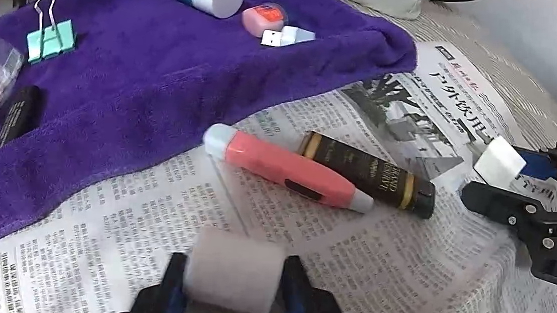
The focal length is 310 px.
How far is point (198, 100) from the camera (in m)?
0.14
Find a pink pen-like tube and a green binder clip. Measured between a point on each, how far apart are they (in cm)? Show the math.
Pink pen-like tube: pixel (230, 144), depth ≈ 14.7 cm
Green binder clip: pixel (44, 43), depth ≈ 19.6 cm
Gap across the image ≈ 18.2 cm
Depth gap = 19.6 − 14.7 = 4.9 cm
Distance = √(gap across the image² + depth gap²) = √(18.2² + 4.9²) = 18.8 cm
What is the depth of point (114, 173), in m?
0.14
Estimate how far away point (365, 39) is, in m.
0.17
